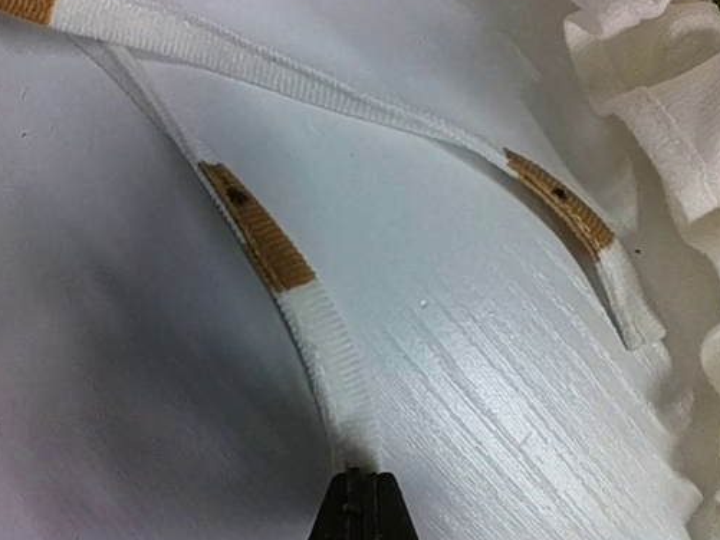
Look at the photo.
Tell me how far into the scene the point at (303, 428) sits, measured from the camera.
101 mm
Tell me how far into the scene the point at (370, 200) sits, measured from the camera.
105 mm
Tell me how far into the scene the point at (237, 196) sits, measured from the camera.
103 mm
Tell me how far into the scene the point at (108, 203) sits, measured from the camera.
104 mm
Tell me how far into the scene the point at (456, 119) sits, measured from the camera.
106 mm
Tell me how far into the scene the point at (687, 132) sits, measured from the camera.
78 mm
